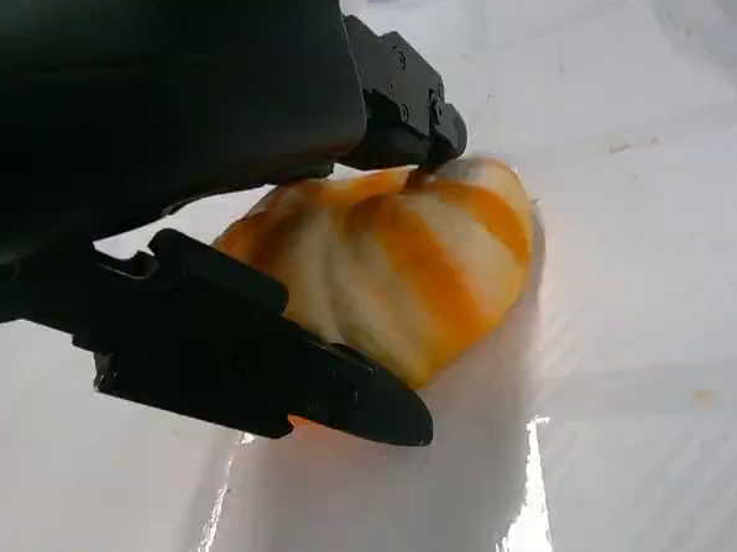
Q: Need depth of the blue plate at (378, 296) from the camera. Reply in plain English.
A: This image doesn't seem to have a blue plate in it.
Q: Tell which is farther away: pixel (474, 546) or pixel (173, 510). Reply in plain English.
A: Pixel (173, 510), by depth.
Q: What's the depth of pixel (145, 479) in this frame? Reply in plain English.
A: Its depth is about 0.17 m.
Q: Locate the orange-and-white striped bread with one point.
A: (404, 259)
